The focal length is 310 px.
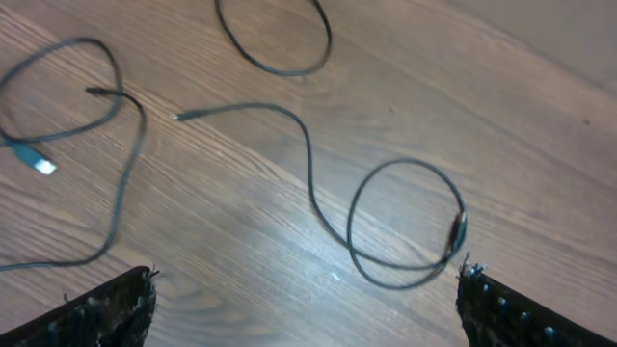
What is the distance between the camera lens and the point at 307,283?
1.142 feet

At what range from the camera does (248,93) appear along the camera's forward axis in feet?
1.303

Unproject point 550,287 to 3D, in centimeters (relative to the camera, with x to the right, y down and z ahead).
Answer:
(30.5, 14.3, 39.1)

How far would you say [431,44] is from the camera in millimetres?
463

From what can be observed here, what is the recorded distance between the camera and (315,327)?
338 mm

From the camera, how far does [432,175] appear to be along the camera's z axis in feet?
1.334

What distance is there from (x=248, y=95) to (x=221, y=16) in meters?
0.121

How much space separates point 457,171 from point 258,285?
11.43 inches

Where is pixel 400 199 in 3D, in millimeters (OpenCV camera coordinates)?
(114, 31, 391)

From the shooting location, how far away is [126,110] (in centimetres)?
36.8

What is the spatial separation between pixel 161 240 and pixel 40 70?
0.820ft

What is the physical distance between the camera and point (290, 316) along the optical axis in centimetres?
33.7

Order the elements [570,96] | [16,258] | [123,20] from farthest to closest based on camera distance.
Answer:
[570,96], [123,20], [16,258]

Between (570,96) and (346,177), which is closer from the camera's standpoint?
(346,177)

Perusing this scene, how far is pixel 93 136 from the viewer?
0.355 meters

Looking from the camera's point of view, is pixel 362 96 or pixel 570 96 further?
pixel 570 96

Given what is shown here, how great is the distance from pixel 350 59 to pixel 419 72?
0.338ft

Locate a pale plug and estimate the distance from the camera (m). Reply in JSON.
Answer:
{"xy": [40, 165], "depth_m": 0.331}
